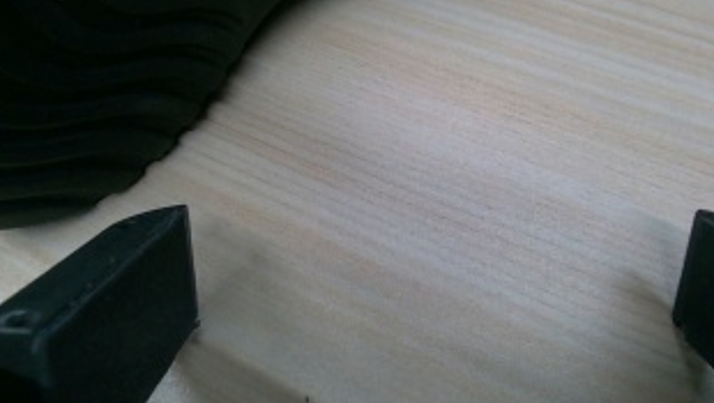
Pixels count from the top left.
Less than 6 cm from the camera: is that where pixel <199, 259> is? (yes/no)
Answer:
No
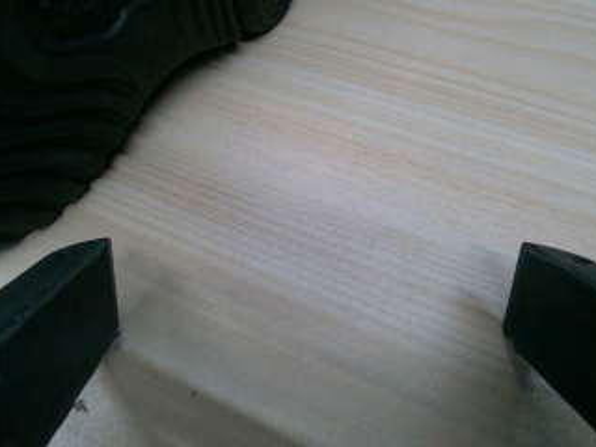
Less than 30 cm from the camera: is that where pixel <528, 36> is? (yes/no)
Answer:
Yes
